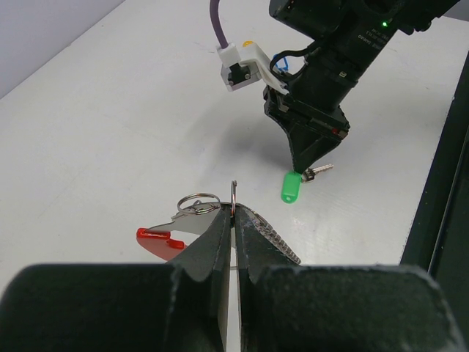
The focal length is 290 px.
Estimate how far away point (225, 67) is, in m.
0.296
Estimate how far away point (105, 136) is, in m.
0.460
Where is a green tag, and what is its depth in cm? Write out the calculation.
Pixel: (290, 191)
Edge pixels: (288, 203), (293, 171)
Span in pixels = sqrt((293 - 288)^2 + (203 - 171)^2) = 32 px
Real span ≈ 4.6 cm
Depth = focal length * real span / span in pixels = 290 * 4.6 / 32 = 41.7 cm
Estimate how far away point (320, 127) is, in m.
0.322
